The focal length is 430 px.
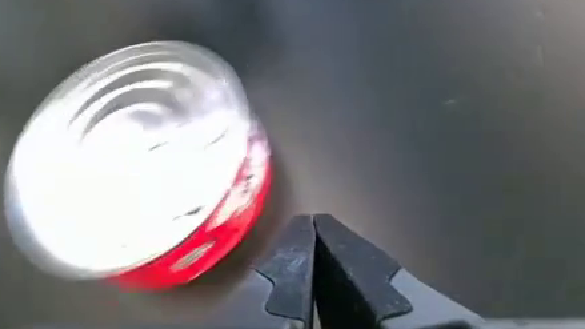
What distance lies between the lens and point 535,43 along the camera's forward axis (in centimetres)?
16.2

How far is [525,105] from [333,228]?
0.327 ft

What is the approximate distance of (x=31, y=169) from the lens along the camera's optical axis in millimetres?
141

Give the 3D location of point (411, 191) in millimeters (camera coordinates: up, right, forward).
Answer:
(-9, 41, 151)

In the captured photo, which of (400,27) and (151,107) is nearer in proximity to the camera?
(151,107)

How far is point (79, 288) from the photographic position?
165 mm

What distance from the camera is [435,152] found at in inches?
6.07

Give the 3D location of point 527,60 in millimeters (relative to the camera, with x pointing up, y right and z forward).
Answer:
(38, 86, 160)

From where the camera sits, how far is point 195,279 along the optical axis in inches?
6.10

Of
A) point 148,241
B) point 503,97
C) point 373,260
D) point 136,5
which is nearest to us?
point 373,260

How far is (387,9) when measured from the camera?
0.18 m

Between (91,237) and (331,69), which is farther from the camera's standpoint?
(331,69)

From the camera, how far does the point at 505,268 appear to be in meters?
0.14

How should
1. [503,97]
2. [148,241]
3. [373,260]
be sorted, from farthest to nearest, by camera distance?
[503,97] > [148,241] > [373,260]

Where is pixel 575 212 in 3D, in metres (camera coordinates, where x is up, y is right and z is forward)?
(-0.015, 0.087, 0.136)

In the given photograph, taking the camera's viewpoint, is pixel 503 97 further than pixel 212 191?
Yes

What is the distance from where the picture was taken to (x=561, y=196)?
0.457ft

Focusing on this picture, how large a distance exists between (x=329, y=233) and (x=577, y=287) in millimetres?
86

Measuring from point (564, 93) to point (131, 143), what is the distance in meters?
0.15

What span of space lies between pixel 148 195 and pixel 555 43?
0.500ft

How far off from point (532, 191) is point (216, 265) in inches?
4.28

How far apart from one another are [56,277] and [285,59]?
0.425ft

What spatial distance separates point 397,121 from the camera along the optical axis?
162mm
